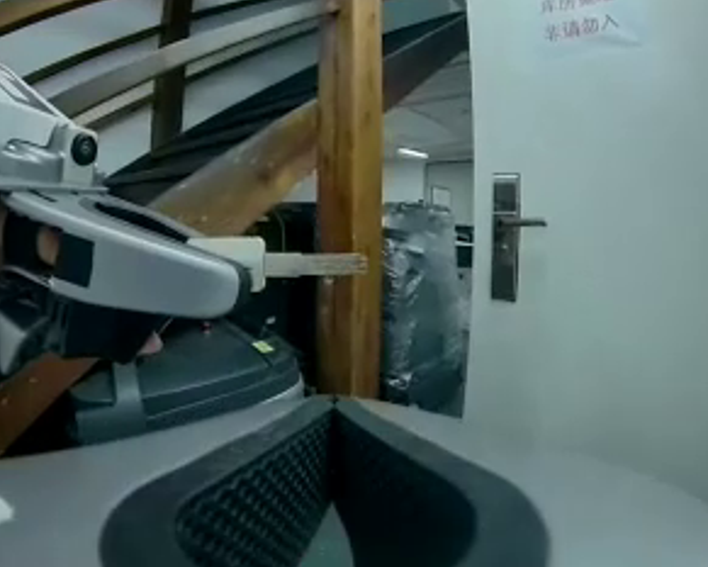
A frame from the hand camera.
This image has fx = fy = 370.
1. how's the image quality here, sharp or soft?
Soft and a bit blurry.
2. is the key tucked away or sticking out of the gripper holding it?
The key is sticking out of the gripper, with its blade exposed.
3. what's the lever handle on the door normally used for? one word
Opening
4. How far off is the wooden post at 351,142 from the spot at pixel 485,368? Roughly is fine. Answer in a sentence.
The real-world distance between the spot at pixel 485,368 and the wooden post at 351,142 is approximately 0.81 m.
